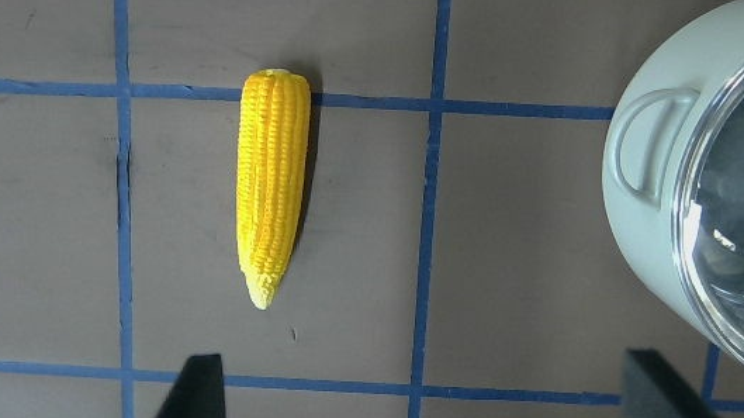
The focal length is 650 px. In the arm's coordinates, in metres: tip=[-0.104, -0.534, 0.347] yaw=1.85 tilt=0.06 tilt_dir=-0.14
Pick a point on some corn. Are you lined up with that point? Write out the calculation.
Corn: at (273, 130)
Spot straight below the gripper: (393, 135)
Offset right in the picture: about -0.085 m
Offset up in the picture: about 0.012 m
Picture right, in the arm's axes = (cos(yaw), sin(yaw)) = (cos(1.85), sin(1.85)) = (-0.276, 0.961)
Picture up, in the arm's axes = (-sin(yaw), cos(yaw)) = (-0.961, -0.276)
Move = offset right * picture right + offset up * picture up = -0.085 * (-0.276, 0.961) + 0.012 * (-0.961, -0.276) = (0.012, -0.085) m
Goal = tip + move = (-0.104, -0.534) + (0.012, -0.085) = (-0.092, -0.619) m
Distance to move = sqrt(0.012^2 + (-0.085)^2) = 0.086 m
Lined up (within 0.02 m)? 0.086 >= 0.02, so no
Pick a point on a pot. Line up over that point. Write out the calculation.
Pot: at (739, 137)
Spot straight below the gripper: (393, 135)
Offset right in the picture: about 0.241 m
Offset up in the picture: about 0.003 m
Picture right, in the arm's axes = (cos(yaw), sin(yaw)) = (cos(1.85), sin(1.85)) = (-0.276, 0.961)
Picture up, in the arm's axes = (-sin(yaw), cos(yaw)) = (-0.961, -0.276)
Move = offset right * picture right + offset up * picture up = 0.241 * (-0.276, 0.961) + 0.003 * (-0.961, -0.276) = (-0.069, 0.231) m
Goal = tip + move = (-0.104, -0.534) + (-0.069, 0.231) = (-0.173, -0.303) m
Distance to move = sqrt((-0.069)^2 + 0.231^2) = 0.241 m
Lined up to begin with (within 0.02 m)? 0.241 >= 0.02, so no
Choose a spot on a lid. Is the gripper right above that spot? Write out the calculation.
Lid: at (743, 209)
Spot straight below the gripper: (393, 135)
Offset right in the picture: about 0.246 m
Offset up in the picture: about -0.048 m
Picture right, in the arm's axes = (cos(yaw), sin(yaw)) = (cos(1.85), sin(1.85)) = (-0.276, 0.961)
Picture up, in the arm's axes = (-sin(yaw), cos(yaw)) = (-0.961, -0.276)
Move = offset right * picture right + offset up * picture up = 0.246 * (-0.276, 0.961) + (-0.048) * (-0.961, -0.276) = (-0.022, 0.250) m
Goal = tip + move = (-0.104, -0.534) + (-0.022, 0.250) = (-0.126, -0.284) m
Distance to move = sqrt((-0.022)^2 + 0.250^2) = 0.251 m
Lined up (within 0.02 m)? 0.251 >= 0.02, so no
